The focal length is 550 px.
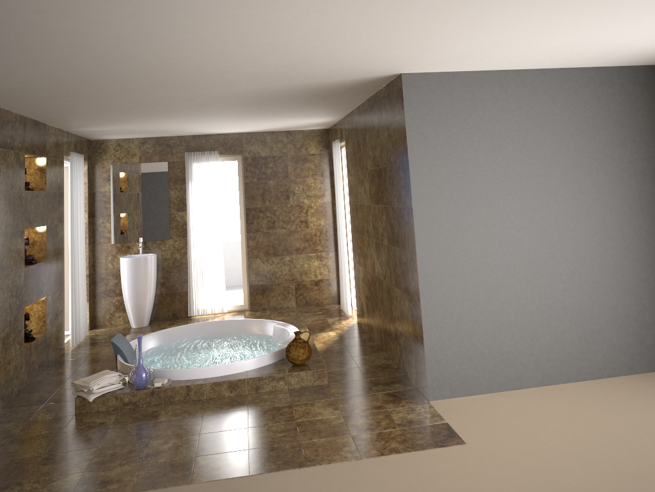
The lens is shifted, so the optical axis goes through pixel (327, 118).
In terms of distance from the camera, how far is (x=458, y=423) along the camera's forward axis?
3731 mm

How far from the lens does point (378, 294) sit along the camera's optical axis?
5559 millimetres

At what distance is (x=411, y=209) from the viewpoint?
14.2ft

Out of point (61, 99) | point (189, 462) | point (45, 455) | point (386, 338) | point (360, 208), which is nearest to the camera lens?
point (189, 462)

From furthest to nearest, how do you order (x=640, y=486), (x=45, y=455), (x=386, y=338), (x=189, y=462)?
(x=386, y=338), (x=45, y=455), (x=189, y=462), (x=640, y=486)

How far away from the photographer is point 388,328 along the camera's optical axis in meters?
5.22

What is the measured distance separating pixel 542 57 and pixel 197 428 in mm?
3695

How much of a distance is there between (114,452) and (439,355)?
7.71 feet

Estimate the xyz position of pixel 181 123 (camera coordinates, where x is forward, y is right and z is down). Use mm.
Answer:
(6565, -1728, 55)

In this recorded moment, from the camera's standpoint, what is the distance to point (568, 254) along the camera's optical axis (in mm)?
4451

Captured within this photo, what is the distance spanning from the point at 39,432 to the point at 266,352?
2.03m

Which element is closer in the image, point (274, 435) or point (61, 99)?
point (274, 435)

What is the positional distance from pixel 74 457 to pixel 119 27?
111 inches

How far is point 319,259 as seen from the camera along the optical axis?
311 inches

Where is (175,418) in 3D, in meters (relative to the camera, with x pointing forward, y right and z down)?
(4.12, -1.13, 2.23)

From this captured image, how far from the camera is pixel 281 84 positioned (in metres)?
4.58

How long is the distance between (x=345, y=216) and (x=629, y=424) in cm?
465

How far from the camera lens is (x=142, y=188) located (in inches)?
302

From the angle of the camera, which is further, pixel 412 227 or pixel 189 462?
pixel 412 227

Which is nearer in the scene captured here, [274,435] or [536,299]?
[274,435]

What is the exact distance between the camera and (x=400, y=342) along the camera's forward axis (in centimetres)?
484

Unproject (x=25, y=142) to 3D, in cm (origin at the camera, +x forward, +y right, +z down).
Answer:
(532, -290, 23)

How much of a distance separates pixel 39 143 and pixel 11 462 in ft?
9.93
